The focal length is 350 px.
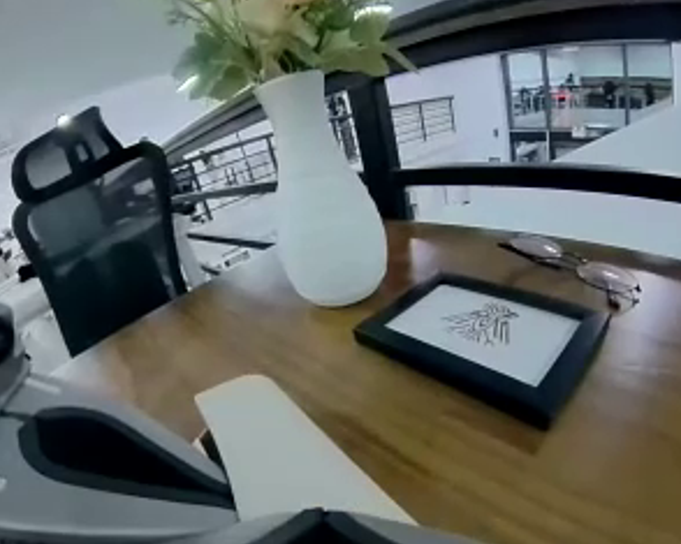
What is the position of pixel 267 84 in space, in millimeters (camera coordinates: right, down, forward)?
(-56, -150, 269)

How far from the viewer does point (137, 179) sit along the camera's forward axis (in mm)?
843

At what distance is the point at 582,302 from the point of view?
0.827 ft

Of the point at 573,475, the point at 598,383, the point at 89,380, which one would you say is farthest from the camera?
the point at 89,380

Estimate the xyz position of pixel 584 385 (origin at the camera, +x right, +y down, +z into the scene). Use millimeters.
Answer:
(148, 62, 181)

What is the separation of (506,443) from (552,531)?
0.053m

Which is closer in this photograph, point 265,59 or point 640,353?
point 640,353

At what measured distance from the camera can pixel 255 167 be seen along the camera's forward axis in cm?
517.4

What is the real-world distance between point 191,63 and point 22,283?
4.437ft

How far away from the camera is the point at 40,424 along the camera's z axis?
96 mm

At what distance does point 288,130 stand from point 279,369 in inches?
7.74

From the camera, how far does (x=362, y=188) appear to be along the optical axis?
0.318 m

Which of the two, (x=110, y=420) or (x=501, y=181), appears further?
(x=501, y=181)

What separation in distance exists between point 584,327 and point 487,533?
15.6 centimetres

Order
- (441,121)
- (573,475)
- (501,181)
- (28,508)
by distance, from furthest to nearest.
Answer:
1. (441,121)
2. (501,181)
3. (573,475)
4. (28,508)

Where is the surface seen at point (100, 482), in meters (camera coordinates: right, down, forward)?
(-0.080, 0.066, 0.087)

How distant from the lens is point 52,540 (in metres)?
0.060

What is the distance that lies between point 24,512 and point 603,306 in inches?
13.70

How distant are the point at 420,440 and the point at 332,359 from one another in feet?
0.342

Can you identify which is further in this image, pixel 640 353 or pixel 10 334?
pixel 640 353

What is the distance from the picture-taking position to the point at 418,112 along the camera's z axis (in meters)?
5.637

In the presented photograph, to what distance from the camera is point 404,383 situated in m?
0.222

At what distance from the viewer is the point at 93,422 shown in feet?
0.378
